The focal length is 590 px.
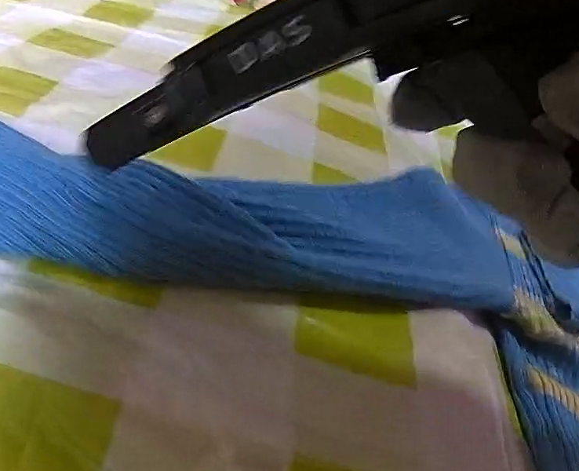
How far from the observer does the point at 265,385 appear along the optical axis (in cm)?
20.4

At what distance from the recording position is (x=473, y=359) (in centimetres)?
26.9

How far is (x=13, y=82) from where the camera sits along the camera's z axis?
12.88 inches

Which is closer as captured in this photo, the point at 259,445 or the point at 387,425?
the point at 259,445

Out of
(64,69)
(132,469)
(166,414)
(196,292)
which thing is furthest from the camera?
(64,69)

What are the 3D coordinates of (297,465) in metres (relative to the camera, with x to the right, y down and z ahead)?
(0.003, 0.073, 0.178)

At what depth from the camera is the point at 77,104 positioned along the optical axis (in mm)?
329

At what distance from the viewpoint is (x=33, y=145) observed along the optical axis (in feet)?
0.828

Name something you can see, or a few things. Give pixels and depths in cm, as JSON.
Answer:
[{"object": "outstretched sleeve", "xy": [125, 219], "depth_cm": 23.4}]

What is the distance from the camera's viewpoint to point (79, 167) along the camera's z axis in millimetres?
246

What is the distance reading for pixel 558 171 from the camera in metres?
0.152

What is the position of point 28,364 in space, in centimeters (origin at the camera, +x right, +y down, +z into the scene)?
(-8.3, 3.8, 16.9)

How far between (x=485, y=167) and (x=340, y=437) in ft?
0.343

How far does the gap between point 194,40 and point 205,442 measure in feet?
1.344

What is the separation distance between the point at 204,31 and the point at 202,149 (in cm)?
24.3

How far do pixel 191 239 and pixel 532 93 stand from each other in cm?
14.6

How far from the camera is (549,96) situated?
0.138 meters

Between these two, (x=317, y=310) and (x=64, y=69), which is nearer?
(x=317, y=310)
